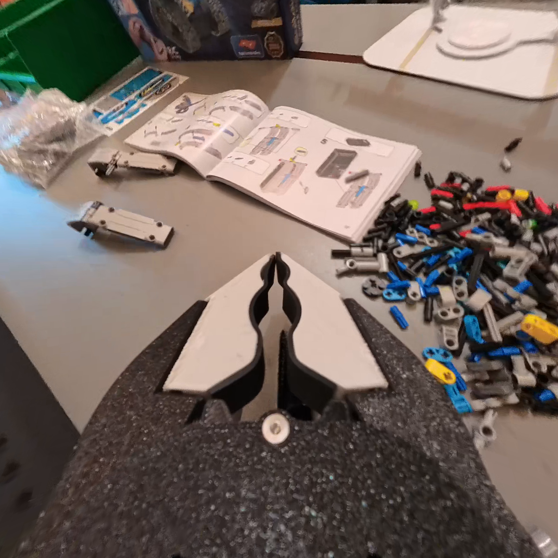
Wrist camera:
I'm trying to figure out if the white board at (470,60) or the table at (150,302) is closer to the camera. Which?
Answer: table
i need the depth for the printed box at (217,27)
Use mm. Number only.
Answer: 359
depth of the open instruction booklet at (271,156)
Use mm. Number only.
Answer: 247
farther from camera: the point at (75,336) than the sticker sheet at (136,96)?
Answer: Nope.
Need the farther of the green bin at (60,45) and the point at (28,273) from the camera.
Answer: green bin at (60,45)
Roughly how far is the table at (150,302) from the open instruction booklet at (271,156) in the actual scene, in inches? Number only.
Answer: 7
